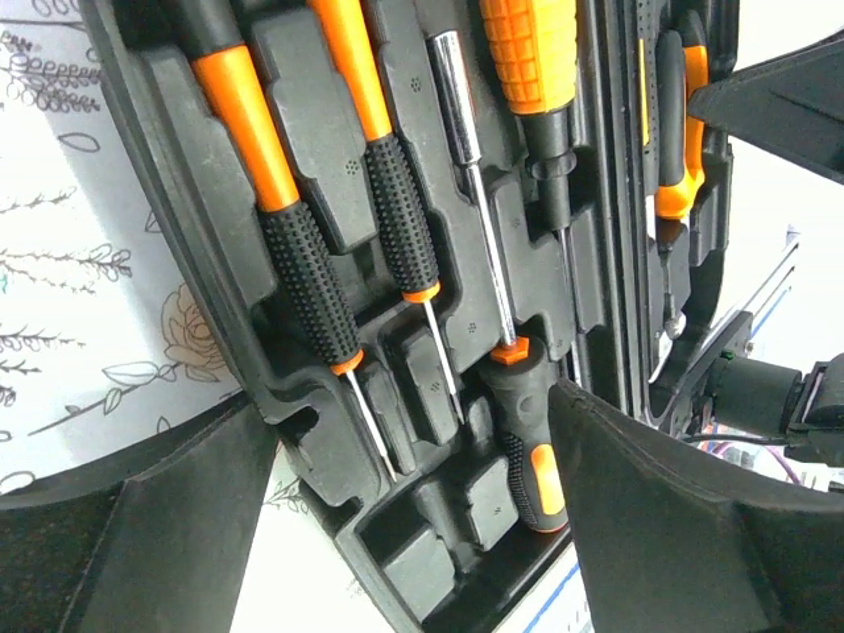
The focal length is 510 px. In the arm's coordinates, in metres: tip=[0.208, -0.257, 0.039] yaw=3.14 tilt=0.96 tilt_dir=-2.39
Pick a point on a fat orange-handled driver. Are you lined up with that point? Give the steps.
Fat orange-handled driver: pixel (206, 25)
Going straight down, the gripper lands at: (412, 387)
Error right in the image ≈ -0.052 m
Error up in the image ≈ 0.085 m
Image right, in the arm's axes = (cos(yaw), sin(yaw)) = (cos(3.14), sin(3.14)) = (-1.000, 0.002)
Image up, in the arm's axes = (-sin(yaw), cos(yaw)) = (-0.002, -1.000)
Move = error right * image right + error up * image up = -0.052 * (-1.000, 0.002) + 0.085 * (-0.002, -1.000) = (0.052, -0.085) m
Goal = tip + move = (0.208, -0.257) + (0.052, -0.085) = (0.260, -0.342) m
Length of the move = sqrt(0.052^2 + (-0.085)^2) = 0.100 m
Lined up (within 0.02 m)? 0.100 >= 0.02, so no
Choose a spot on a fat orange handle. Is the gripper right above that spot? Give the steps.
Fat orange handle: pixel (532, 33)
Going straight down, the gripper lands at: (412, 387)
Error right in the image ≈ 0.029 m
Error up in the image ≈ 0.095 m
Image right, in the arm's axes = (cos(yaw), sin(yaw)) = (cos(3.14), sin(3.14)) = (-1.000, 0.002)
Image up, in the arm's axes = (-sin(yaw), cos(yaw)) = (-0.002, -1.000)
Move = error right * image right + error up * image up = 0.029 * (-1.000, 0.002) + 0.095 * (-0.002, -1.000) = (-0.029, -0.095) m
Goal = tip + move = (0.208, -0.257) + (-0.029, -0.095) = (0.179, -0.352) m
Length of the move = sqrt((-0.029)^2 + (-0.095)^2) = 0.099 m
Lined up (within 0.02 m)? 0.099 >= 0.02, so no
